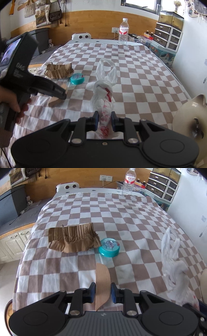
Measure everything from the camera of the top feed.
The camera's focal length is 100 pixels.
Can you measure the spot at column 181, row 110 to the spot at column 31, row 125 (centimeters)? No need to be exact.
39
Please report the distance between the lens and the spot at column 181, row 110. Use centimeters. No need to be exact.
19
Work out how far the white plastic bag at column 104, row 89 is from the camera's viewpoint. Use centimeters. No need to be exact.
15
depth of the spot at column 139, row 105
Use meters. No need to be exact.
0.26
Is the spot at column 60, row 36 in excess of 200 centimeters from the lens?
nope
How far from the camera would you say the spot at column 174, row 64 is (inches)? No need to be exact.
38
